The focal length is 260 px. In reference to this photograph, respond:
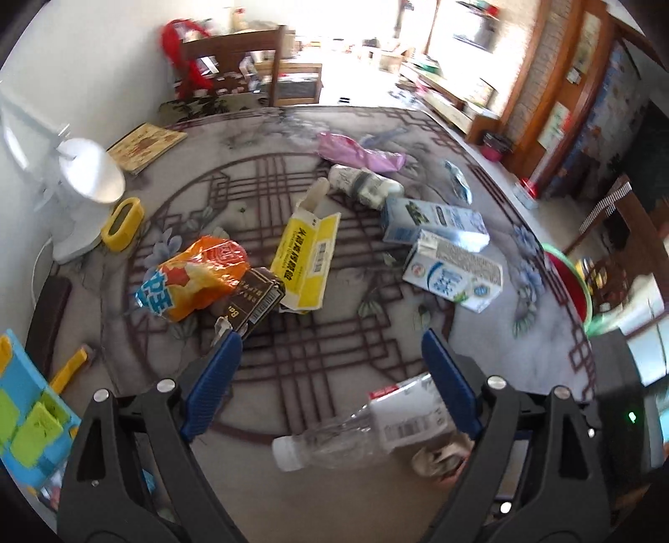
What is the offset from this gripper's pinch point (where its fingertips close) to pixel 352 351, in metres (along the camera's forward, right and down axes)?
(0.111, 0.019, 0.053)

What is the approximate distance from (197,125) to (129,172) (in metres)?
0.20

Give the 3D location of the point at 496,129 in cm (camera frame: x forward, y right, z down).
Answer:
(205.5, 173.8, -140.9)

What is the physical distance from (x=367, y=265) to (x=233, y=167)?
0.918 feet

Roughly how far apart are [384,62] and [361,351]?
15.994 feet

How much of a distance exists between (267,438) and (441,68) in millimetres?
4133

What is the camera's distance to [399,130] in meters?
0.53

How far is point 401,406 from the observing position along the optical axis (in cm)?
16.4

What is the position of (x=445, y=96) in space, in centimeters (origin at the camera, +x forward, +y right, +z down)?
(234.4, 132.1, -194.8)

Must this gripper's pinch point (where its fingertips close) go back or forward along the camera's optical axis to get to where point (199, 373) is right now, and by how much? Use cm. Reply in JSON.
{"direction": "back", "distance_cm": 5.4}

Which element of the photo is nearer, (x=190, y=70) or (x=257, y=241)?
(x=257, y=241)

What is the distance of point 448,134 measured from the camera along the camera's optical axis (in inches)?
21.98

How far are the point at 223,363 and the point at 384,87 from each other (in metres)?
3.87

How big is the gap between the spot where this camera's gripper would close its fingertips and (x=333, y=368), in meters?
0.12

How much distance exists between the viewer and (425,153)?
0.48 m

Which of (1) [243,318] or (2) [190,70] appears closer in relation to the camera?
(1) [243,318]

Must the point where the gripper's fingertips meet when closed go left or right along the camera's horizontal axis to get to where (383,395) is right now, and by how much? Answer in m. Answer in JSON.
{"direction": "right", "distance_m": 0.039}

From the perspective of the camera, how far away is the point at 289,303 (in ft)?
0.77

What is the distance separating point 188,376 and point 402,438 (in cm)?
15.8

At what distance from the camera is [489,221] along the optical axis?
14.86 inches

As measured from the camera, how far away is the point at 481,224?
31.6cm

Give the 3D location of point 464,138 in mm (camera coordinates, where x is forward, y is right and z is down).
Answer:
(2232, 1391, -1303)

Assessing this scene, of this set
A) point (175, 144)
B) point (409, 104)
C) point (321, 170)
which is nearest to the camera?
point (321, 170)

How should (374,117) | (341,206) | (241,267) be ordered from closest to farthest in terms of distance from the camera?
(241,267) < (341,206) < (374,117)

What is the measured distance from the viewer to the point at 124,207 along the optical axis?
0.29 m

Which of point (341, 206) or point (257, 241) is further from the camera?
point (341, 206)

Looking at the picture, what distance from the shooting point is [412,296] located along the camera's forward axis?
11.15 inches
